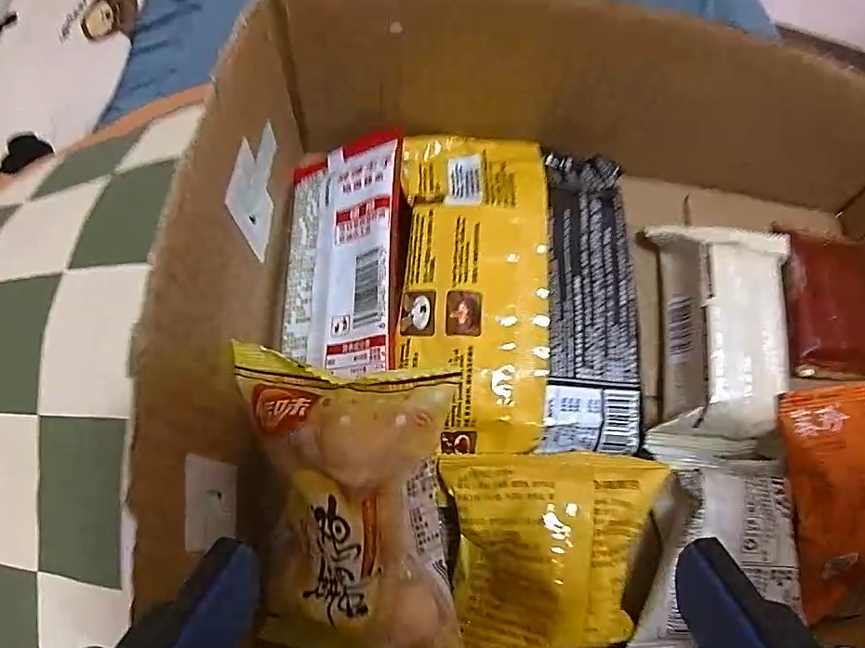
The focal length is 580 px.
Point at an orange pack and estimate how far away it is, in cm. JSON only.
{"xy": [842, 484], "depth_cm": 20.6}
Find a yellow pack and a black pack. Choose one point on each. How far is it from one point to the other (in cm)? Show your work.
Yellow pack: at (479, 290), depth ≈ 22.2 cm
Black pack: at (590, 308), depth ≈ 23.2 cm
Difference across the image ≈ 4.6 cm
Depth difference = 23.2 − 22.2 = 1.0 cm
Distance = √(difference across the image² + depth difference²) = √(4.6² + 1.0²) = 4.7 cm
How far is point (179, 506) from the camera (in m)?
0.146
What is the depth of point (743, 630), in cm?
8.3
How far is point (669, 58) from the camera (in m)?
0.200
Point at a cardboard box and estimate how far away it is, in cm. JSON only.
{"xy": [552, 59], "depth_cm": 20.7}
